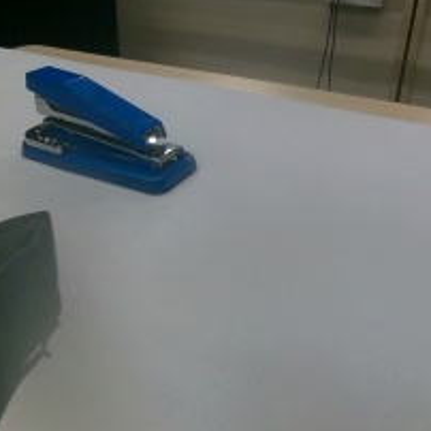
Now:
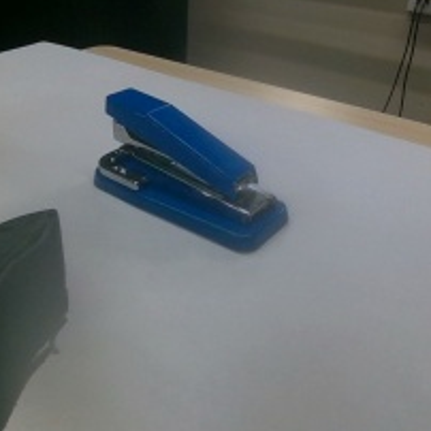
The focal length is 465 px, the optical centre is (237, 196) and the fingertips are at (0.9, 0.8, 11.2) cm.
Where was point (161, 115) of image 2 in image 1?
[77, 85]
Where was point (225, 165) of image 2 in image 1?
[134, 121]
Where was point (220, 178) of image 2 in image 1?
[131, 132]
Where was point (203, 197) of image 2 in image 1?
[119, 152]
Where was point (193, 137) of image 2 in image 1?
[106, 102]
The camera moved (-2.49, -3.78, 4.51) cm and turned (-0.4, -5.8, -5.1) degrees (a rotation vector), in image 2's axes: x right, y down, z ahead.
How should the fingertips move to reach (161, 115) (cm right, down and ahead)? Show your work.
In image 1: (77, 85)
Lens distortion: small
With the camera's turn undone = (77, 85) rotated by (0.4, 5.8, 5.1) degrees = (138, 73)
Parallax in y = 73 - 115 = -42 px
Pixels from centre = 73 - 196 = -123 px
Depth = (focal length * move down - pixels from centre * move ahead) / parallax = (465 * (-3.78) - (-123) * 4.51) / (-42) = (-1757.7 - (-554.73)) / (-42) = -1202.97 / (-42) = 28.6 cm
Right of the camera = (x - centre x) * depth / focal length = (161 - 237) * 28.6 / 465 = -4.7 cm
Down from the camera = (y - centre y) * depth / focal length = (115 - 196) * 28.6 / 465 = -5.0 cm
Offset = (right, down, depth) - fingertips = (-4.7, -5.0, 28.6) - (0.9, 0.8, 11.2) = (-5.6, -5.8, 17.4) cm
Is that point where the fingertips would close? no
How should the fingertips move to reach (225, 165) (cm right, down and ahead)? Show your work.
In image 1: (134, 121)
Lens distortion: small
With the camera's turn undone = (134, 121) rotated by (0.4, 5.8, 5.1) degrees = (189, 112)
Parallax in y = 112 - 165 = -53 px
Pixels from centre = 112 - 196 = -84 px
Depth = (focal length * move down - pixels from centre * move ahead) / parallax = (465 * (-3.78) - (-84) * 4.51) / (-53) = (-1757.7 - (-378.84)) / (-53) = -1378.86 / (-53) = 26.0 cm
Right of the camera = (x - centre x) * depth / focal length = (225 - 237) * 26.0 / 465 = -0.7 cm
Down from the camera = (y - centre y) * depth / focal length = (165 - 196) * 26.0 / 465 = -1.7 cm
Offset = (right, down, depth) - fingertips = (-0.7, -1.7, 26.0) - (0.9, 0.8, 11.2) = (-1.6, -2.5, 14.8) cm
Is that point where the fingertips would close? no
